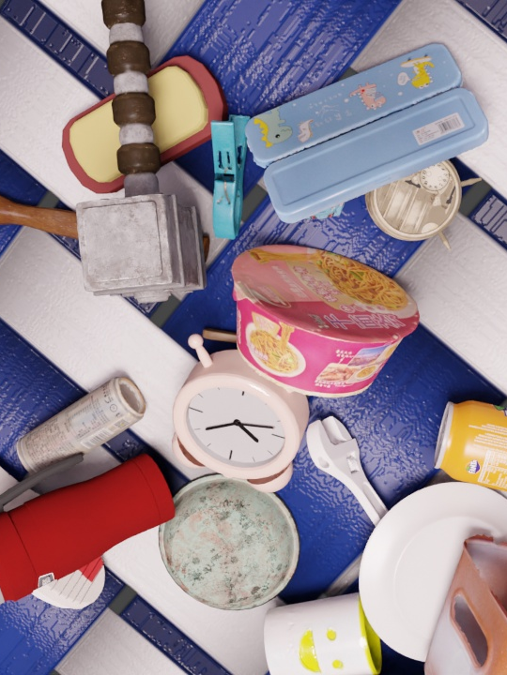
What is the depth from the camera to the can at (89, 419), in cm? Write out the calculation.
Edges: (22, 466), (140, 390)
Real size parallel to the image plane: about 14.9 cm
Apparent size = sqrt((140 - 22)^2 + (466 - 390)^2) = 140 px
Focal length: about 860 px
Distance = focal length * real size / apparent size = 860 * 14.9 / 140 = 91.5 cm
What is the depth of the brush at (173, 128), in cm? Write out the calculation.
Edges: (70, 169), (217, 81)
Real size parallel to the image plane: about 17.0 cm
Apparent size = sqrt((217 - 70)^2 + (169 - 81)^2) = 171 px
Distance = focal length * real size / apparent size = 860 * 17.0 / 171 = 85.5 cm
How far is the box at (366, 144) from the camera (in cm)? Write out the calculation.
Edges: (265, 184), (474, 95)
Real size parallel to the image plane: about 21.0 cm
Apparent size = sqrt((474 - 265)^2 + (184 - 95)^2) = 227 px
Distance = focal length * real size / apparent size = 860 * 21.0 / 227 = 79.6 cm
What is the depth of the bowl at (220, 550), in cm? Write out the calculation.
Edges: (158, 541), (299, 541)
Real size parallel to the image plane: about 15.0 cm
Apparent size = 299 - 158 = 141 px
Distance = focal length * real size / apparent size = 860 * 15.0 / 141 = 91.5 cm
